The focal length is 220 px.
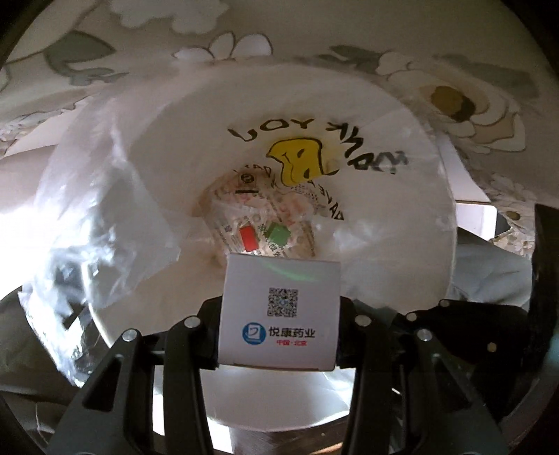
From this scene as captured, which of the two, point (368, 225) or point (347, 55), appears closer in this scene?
point (347, 55)

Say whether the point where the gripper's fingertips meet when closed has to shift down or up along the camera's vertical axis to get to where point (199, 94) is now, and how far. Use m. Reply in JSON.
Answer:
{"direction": "up", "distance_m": 0.094}

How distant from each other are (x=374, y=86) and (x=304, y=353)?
0.132 m

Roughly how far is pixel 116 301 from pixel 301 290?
0.294ft

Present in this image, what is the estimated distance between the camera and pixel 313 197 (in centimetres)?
29.6

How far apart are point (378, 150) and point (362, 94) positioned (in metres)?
0.047

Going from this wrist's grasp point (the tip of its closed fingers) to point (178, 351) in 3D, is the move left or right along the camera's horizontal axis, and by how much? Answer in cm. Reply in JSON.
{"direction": "left", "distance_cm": 3.3}

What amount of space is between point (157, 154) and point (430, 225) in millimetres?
185

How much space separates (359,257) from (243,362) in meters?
0.180

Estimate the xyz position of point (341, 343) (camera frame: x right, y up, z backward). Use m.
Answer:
(0.024, -0.043, -0.070)

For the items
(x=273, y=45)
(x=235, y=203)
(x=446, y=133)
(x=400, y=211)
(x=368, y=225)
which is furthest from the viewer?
(x=235, y=203)

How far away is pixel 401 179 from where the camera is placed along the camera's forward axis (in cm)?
13.8

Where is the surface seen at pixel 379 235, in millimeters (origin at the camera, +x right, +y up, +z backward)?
(99, -6, -192)

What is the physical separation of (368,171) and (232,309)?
15.5 centimetres

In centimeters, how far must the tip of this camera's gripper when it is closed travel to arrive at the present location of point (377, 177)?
11.8

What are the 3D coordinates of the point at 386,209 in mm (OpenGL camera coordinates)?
(98, 18, -174)

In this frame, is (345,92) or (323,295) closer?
(323,295)

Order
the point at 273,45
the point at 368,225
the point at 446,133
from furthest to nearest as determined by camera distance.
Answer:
the point at 368,225 → the point at 446,133 → the point at 273,45

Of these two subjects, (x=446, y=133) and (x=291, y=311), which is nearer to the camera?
(x=291, y=311)

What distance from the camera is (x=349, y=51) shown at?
0.063 meters

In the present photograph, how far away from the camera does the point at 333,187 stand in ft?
0.764

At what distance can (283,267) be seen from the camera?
2.99 inches

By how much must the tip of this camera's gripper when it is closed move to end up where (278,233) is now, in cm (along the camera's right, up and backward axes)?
(0.3, 2.7, -24.3)

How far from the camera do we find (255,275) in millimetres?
74

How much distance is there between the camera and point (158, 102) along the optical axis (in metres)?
0.067

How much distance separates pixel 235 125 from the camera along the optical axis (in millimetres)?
128

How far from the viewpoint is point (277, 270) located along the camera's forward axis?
2.97 inches
